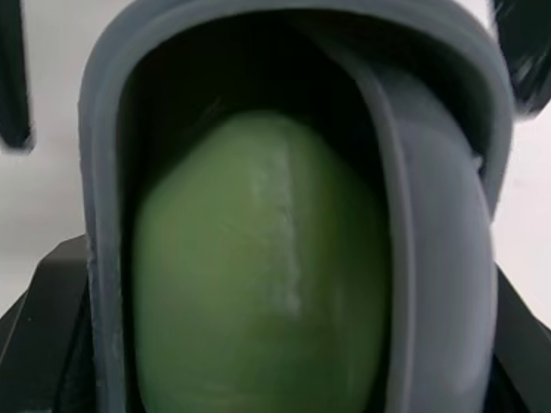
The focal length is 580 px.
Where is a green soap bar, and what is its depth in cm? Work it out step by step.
Pixel: (260, 307)
Edges: (134, 320), (386, 320)
Size in pixels = 386 - 134 = 252 px
True size: about 2.5 cm
Distance = focal length * true size / size in pixels = 580 * 2.5 / 252 = 5.8 cm
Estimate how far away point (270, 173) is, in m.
0.055
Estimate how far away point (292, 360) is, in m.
0.054
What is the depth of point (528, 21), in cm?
7.9
